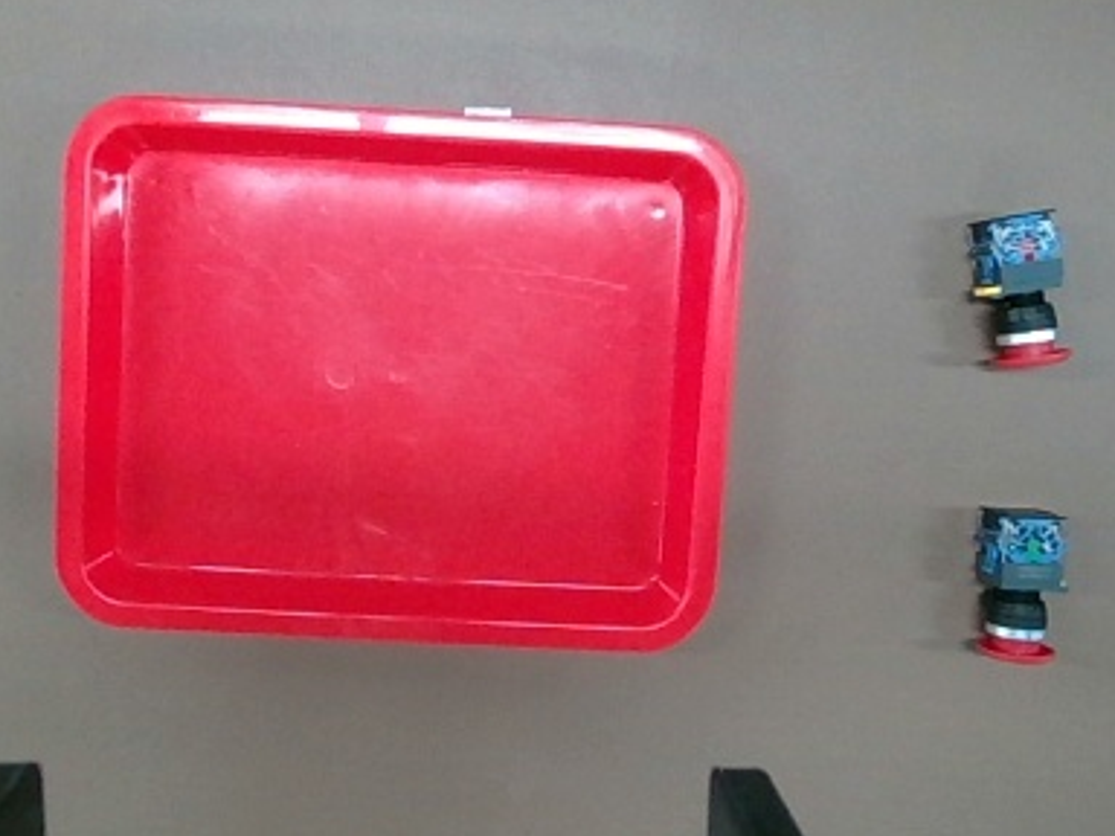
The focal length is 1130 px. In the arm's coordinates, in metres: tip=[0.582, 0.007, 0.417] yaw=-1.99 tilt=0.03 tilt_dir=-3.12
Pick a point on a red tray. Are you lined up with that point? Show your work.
Red tray: pixel (399, 361)
Spot straight below the gripper: (420, 390)
Gap right in the image ≈ -0.011 m
Gap up in the image ≈ 0.015 m
Image right, in the arm's axes = (cos(yaw), sin(yaw)) = (cos(-1.99), sin(-1.99)) = (-0.407, -0.913)
Image up, in the arm's axes = (-sin(yaw), cos(yaw)) = (0.913, -0.407)
Move = gap right × image right + gap up × image up = -0.011 × (-0.407, -0.913) + 0.015 × (0.913, -0.407) = (0.018, 0.004) m
New position = tip + move = (0.582, 0.007) + (0.018, 0.004) = (0.600, 0.011) m
Distance to move = √(0.018² + 0.004²) = 0.018 m
Lined up (within 0.02 m)? 0.018 < 0.02, so yes
